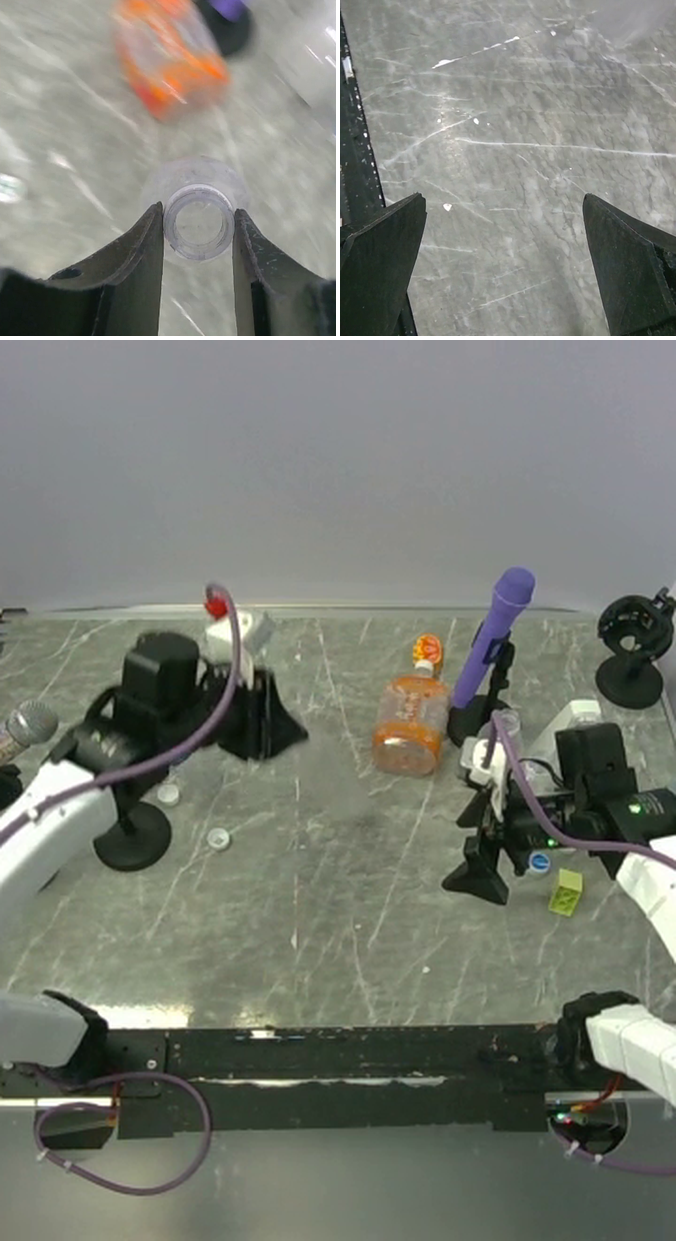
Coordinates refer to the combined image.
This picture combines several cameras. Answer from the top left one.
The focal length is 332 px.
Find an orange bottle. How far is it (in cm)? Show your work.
Location: (167, 55)
Edges: (119, 54), (204, 24)
Size in the image = √((204 - 119)² + (54 - 24)²) = 90 px
Physical size ≈ 10.9 cm
Depth = focal length · physical size / size in the image = 332 · 10.9 / 90 = 40.2 cm
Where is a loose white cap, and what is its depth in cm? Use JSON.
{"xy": [2, 187], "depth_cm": 34.7}
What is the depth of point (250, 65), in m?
0.50
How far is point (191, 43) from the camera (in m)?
0.38
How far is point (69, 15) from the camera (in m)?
0.42
